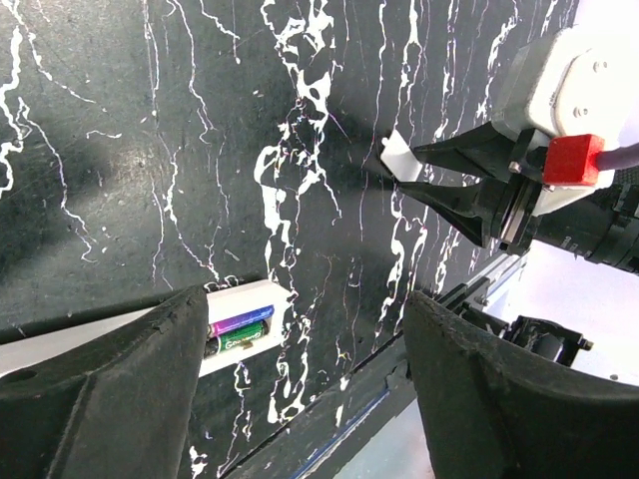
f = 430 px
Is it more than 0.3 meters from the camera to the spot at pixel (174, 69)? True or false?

False

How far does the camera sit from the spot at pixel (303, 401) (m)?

Approx. 0.337 meters

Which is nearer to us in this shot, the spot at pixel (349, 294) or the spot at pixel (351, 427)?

The spot at pixel (349, 294)

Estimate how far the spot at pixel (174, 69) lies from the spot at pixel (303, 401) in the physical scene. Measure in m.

Approx. 0.260 meters

